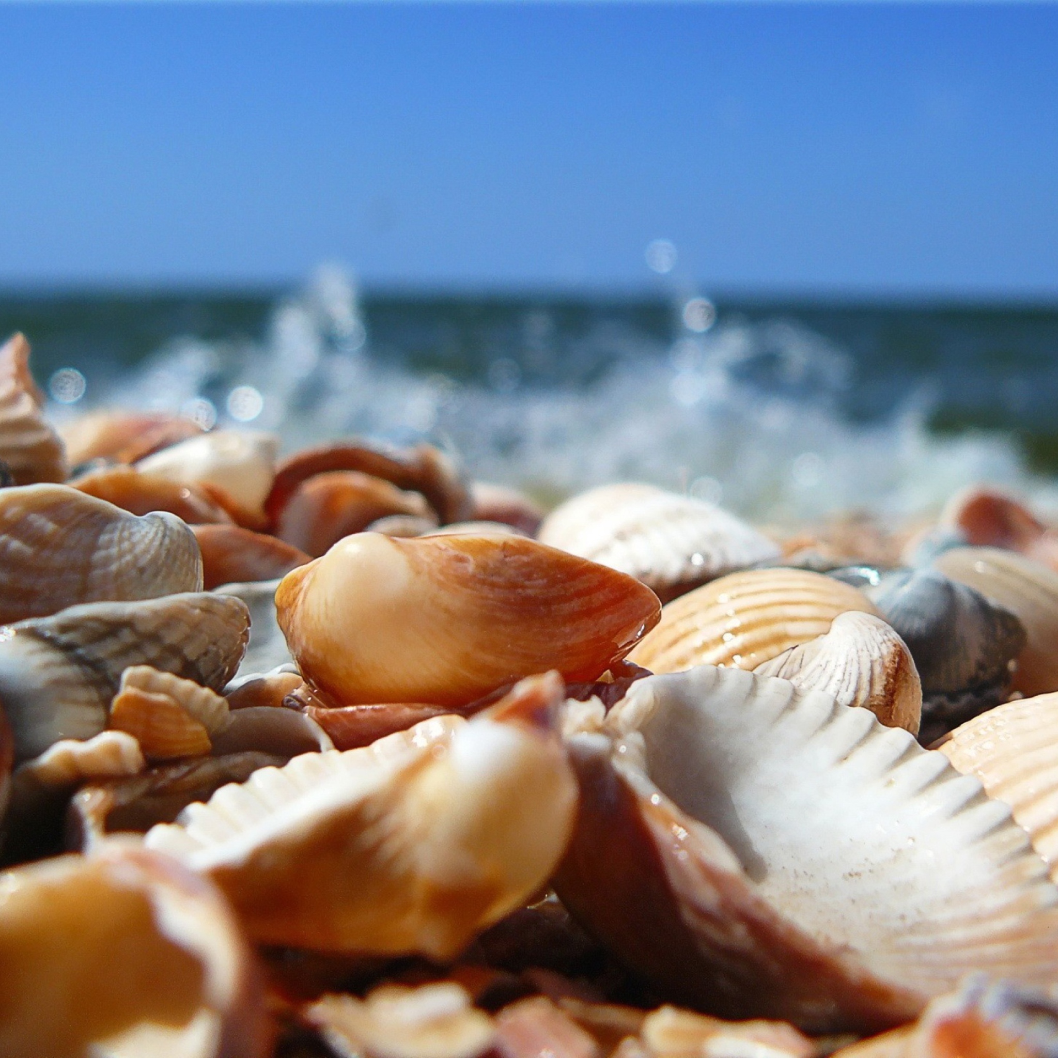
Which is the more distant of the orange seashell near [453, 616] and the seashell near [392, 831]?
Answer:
I'd go with the orange seashell.
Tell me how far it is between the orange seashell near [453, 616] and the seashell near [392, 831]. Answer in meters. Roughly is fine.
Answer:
Looks like 0.03 m.
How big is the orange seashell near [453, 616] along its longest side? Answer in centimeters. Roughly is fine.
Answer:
Best guess, 3 cm.
